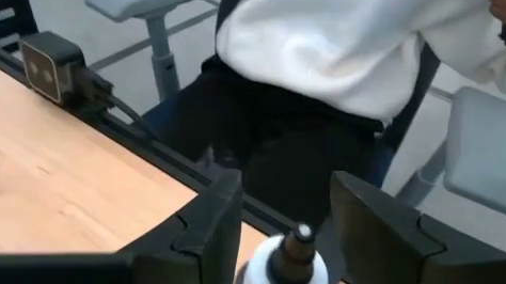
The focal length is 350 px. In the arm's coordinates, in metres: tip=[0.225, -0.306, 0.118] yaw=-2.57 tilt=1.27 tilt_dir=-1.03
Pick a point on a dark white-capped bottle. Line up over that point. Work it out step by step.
Dark white-capped bottle: at (281, 280)
Spot straight below the gripper: (277, 241)
Gap right in the picture ≈ 0.000 m
Gap up in the picture ≈ -0.014 m
Picture right, in the arm's axes = (cos(yaw), sin(yaw)) = (cos(-2.57), sin(-2.57)) = (-0.841, -0.541)
Picture up, in the arm's axes = (-sin(yaw), cos(yaw)) = (0.541, -0.841)
Move = gap right × picture right + gap up × picture up = 0.000 × (-0.841, -0.541) + (-0.014) × (0.541, -0.841) = (-0.008, 0.012) m
New position = tip + move = (0.225, -0.306) + (-0.008, 0.012) = (0.217, -0.294) m
Distance to move = √((-0.008)² + 0.012²) = 0.014 m
Lined up before moving (within 0.02 m)? 0.014 < 0.02, so yes
